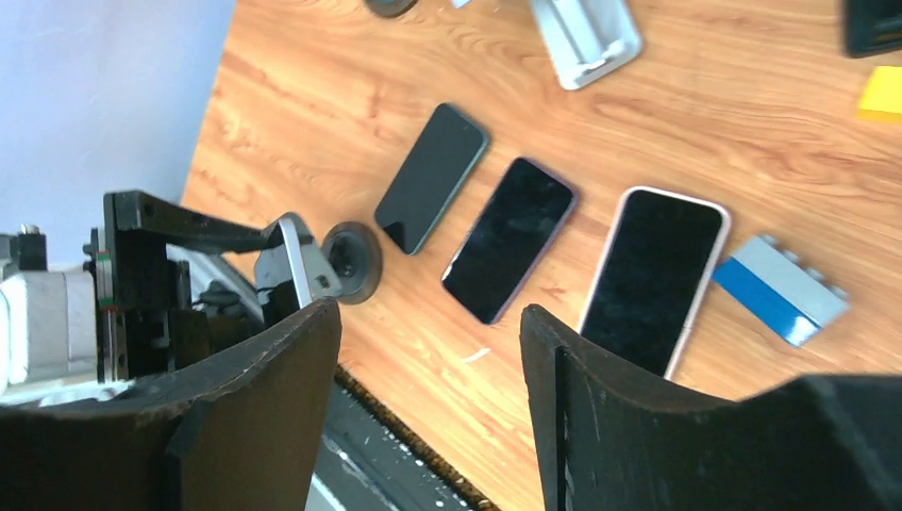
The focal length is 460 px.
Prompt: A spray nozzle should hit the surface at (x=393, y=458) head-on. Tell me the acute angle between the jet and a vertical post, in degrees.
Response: ~0 deg.

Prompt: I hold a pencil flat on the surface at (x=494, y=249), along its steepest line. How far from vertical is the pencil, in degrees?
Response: ~89 deg.

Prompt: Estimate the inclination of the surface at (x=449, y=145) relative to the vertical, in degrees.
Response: ~89 deg.

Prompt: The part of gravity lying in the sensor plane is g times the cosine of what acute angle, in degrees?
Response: ~58 deg.

